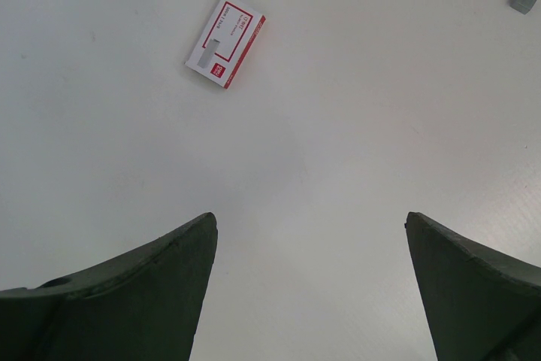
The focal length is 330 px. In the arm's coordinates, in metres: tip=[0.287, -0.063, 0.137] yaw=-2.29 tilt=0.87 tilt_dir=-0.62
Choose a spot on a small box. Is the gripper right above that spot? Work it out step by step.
Small box: at (234, 24)
Spot straight below the gripper: (331, 201)
Error right in the image ≈ -0.077 m
Error up in the image ≈ 0.148 m
Image right, in the arm's axes = (cos(yaw), sin(yaw)) = (cos(-2.29), sin(-2.29)) = (-0.659, -0.752)
Image up, in the arm's axes = (-sin(yaw), cos(yaw)) = (0.752, -0.659)
Move = error right × image right + error up × image up = -0.077 × (-0.659, -0.752) + 0.148 × (0.752, -0.659) = (0.162, -0.040) m
Goal = tip + move = (0.287, -0.063) + (0.162, -0.040) = (0.449, -0.103) m
Distance to move = √(0.162² + (-0.040)²) = 0.167 m
Lined up (within 0.02 m)? 0.167 ≥ 0.02, so no
